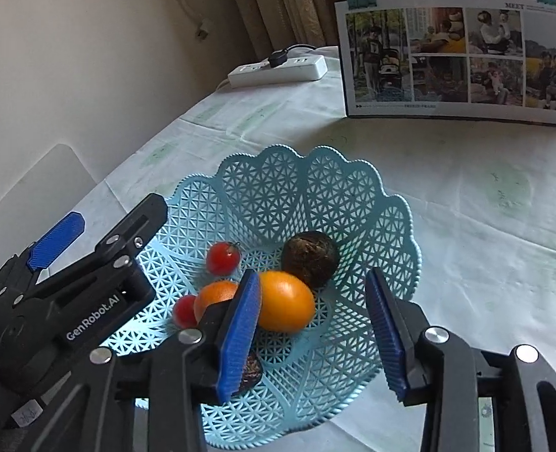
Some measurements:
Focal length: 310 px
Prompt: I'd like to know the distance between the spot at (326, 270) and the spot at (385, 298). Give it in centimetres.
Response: Approx. 10.5 centimetres.

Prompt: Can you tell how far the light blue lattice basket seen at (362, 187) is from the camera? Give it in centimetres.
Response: Approx. 20.5 centimetres.

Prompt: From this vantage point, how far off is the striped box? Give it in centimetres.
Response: Not visible.

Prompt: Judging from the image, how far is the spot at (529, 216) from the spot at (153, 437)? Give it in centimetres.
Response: Approx. 26.1 centimetres.

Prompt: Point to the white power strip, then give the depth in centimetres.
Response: (281, 71), 47.2 centimetres

